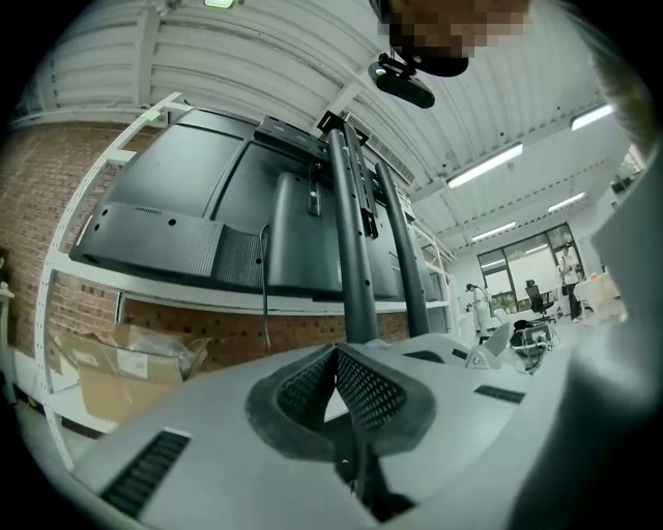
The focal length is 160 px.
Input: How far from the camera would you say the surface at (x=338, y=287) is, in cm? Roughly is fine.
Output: 31 centimeters.
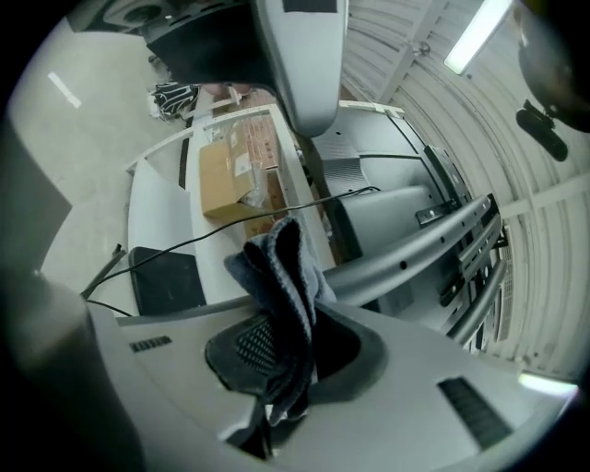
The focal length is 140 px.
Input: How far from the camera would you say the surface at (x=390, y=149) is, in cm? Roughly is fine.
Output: 35 centimeters.
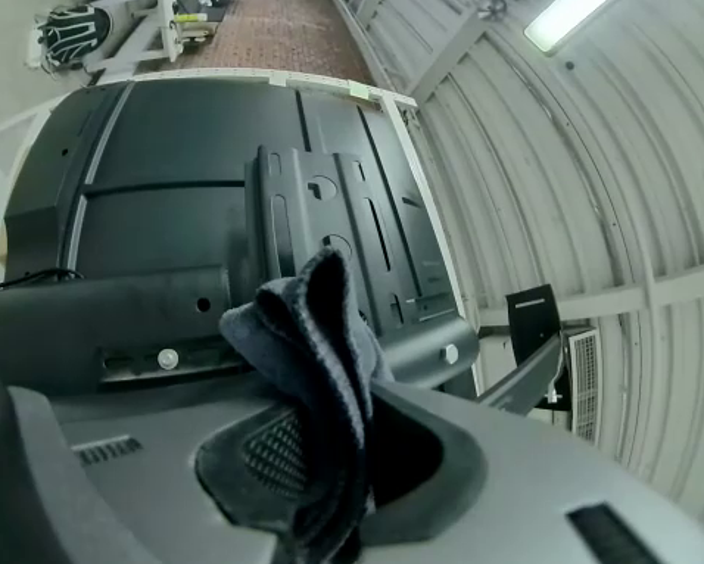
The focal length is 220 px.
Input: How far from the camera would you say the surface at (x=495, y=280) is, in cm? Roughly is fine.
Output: 150 centimeters.
